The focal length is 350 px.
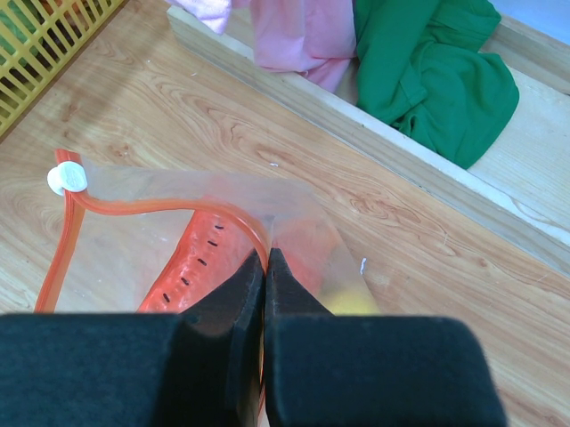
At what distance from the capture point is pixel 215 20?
0.730 ft

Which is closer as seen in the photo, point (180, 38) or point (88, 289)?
point (88, 289)

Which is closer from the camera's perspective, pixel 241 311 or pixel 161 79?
pixel 241 311

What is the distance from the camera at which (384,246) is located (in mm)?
385

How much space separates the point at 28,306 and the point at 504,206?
1.641ft

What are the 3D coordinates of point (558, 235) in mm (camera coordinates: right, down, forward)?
(273, 24, 338)

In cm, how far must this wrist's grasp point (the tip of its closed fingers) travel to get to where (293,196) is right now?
25.3

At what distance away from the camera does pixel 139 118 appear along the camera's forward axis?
1.400ft

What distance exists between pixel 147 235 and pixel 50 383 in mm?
377

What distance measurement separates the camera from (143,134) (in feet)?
1.379

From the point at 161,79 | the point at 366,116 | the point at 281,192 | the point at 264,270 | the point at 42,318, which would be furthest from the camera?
the point at 161,79

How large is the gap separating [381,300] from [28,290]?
37.5 cm

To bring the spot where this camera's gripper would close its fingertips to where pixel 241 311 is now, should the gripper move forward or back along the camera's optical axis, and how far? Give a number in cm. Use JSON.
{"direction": "back", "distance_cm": 7.0}

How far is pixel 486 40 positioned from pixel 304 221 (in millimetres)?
336

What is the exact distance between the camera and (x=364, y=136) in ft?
1.263

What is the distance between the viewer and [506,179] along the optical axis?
0.407 metres

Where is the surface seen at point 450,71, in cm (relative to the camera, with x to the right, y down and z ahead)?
(20.1, -16.7, 41.0)

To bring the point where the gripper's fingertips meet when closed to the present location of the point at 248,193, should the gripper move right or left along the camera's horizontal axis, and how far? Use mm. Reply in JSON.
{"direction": "left", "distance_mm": 33}

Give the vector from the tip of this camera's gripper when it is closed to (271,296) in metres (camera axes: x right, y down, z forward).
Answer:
(0.004, 0.003, -0.058)

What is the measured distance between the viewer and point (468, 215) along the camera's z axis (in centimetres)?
39.2

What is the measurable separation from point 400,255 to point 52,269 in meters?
0.376

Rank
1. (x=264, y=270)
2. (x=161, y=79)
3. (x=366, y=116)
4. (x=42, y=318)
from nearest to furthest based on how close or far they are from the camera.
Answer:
(x=42, y=318) < (x=264, y=270) < (x=366, y=116) < (x=161, y=79)

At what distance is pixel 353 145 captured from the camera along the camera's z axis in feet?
1.361

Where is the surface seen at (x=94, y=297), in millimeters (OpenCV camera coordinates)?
(-198, 91, 362)

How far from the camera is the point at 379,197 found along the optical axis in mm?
402

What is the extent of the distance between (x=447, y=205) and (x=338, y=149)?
0.464ft

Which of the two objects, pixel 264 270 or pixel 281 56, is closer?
pixel 264 270
